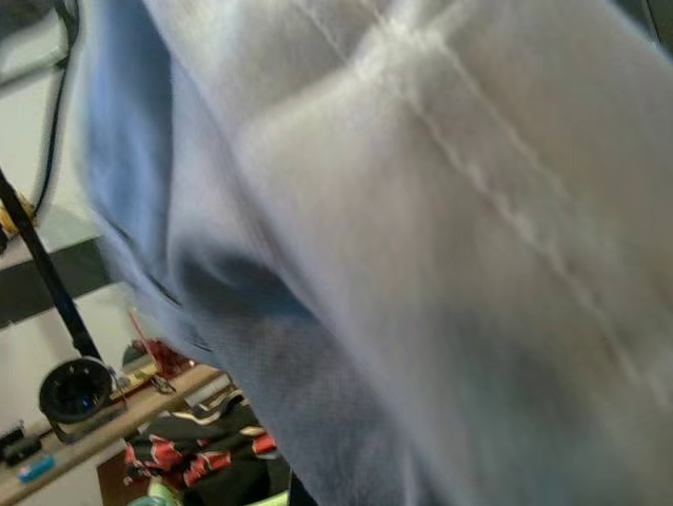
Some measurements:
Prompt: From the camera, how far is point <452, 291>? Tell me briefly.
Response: The distance between the lens and point <452, 291> is 8.2 centimetres.

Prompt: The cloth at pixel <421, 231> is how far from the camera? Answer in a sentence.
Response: The cloth at pixel <421, 231> lies at roughly 8.1 centimetres from the camera.

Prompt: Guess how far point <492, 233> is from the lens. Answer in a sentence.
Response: The estimated depth of point <492, 233> from the camera is 8.5 centimetres.

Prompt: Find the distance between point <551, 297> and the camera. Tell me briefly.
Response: Looking through the camera, point <551, 297> is about 8.3 centimetres away.

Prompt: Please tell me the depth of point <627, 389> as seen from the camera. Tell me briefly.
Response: The z-distance from the camera to point <627, 389> is 8.3 centimetres.

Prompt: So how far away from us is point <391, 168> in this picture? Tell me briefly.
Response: By my estimate, point <391, 168> is 8.1 centimetres from the camera.

